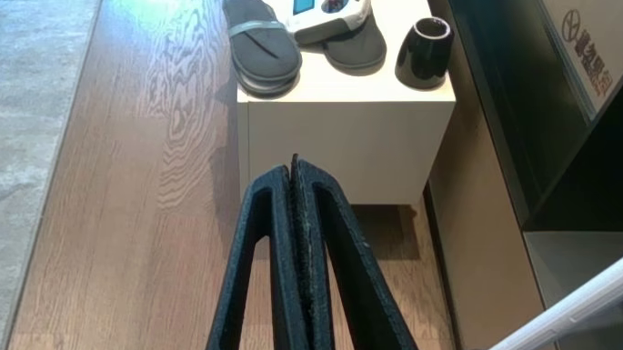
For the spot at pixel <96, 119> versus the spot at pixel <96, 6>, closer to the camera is the spot at pixel <96, 119>.
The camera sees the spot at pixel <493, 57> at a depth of 1.1 m.
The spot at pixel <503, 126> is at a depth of 1.0 m.
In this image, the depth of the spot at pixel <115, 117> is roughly 1.5 m.
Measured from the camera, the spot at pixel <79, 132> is 1.5 m away.
